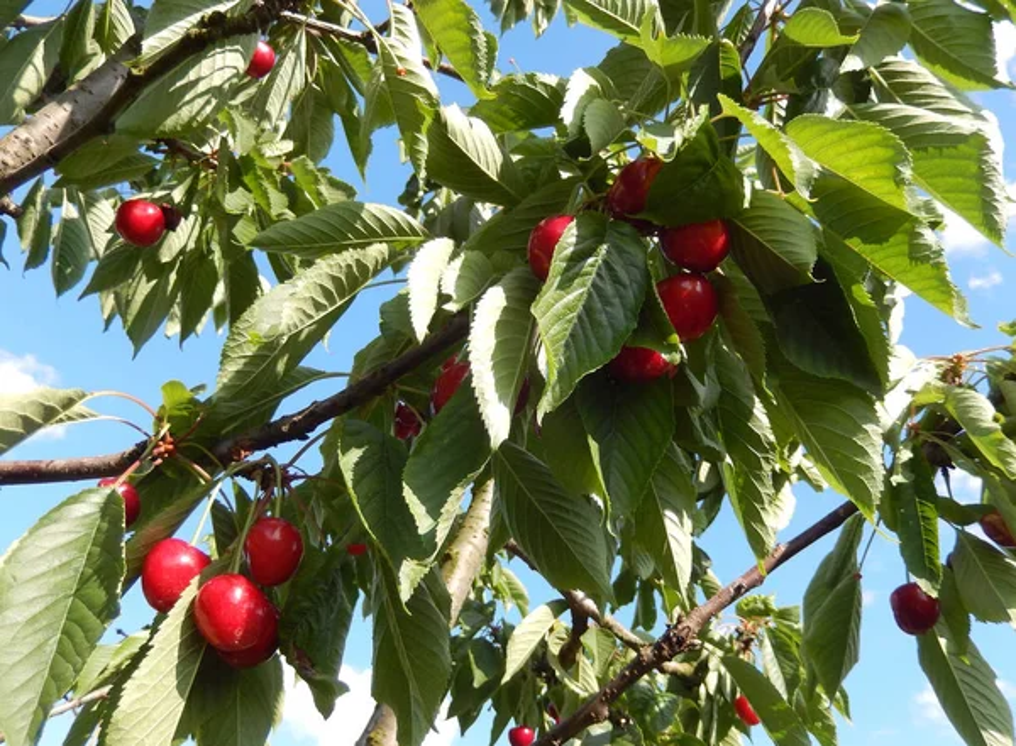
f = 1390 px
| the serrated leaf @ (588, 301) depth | 14.5 inches. |
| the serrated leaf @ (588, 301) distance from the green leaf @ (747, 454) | 3.4 inches. |
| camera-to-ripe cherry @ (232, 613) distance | 17.1 inches. |
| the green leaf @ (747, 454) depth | 16.7 inches. |
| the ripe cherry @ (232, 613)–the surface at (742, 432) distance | 6.6 inches. |
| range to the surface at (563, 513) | 16.7 inches. |
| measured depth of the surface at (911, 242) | 15.0 inches. |
